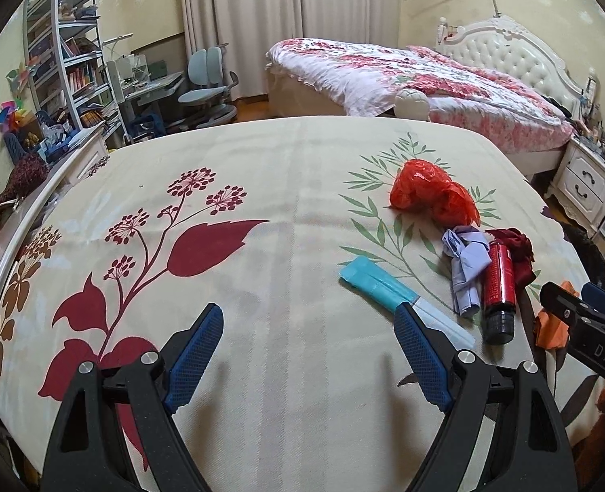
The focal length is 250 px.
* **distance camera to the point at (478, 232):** 0.153 meters.
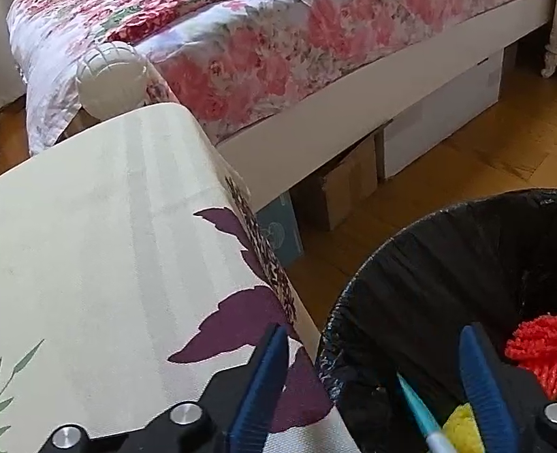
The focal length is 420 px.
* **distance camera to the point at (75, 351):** 0.161 meters.
